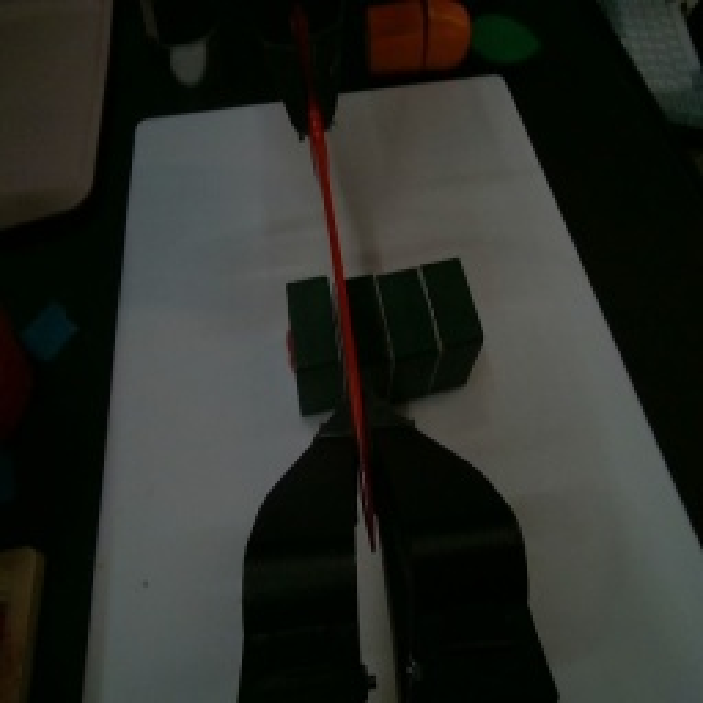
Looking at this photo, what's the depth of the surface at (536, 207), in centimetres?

27.5

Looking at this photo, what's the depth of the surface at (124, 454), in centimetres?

21.4

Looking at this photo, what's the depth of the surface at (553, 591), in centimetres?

19.2

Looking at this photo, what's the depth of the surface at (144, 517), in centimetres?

20.3

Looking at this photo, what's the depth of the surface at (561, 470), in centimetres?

21.2

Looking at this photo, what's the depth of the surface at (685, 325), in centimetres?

24.4

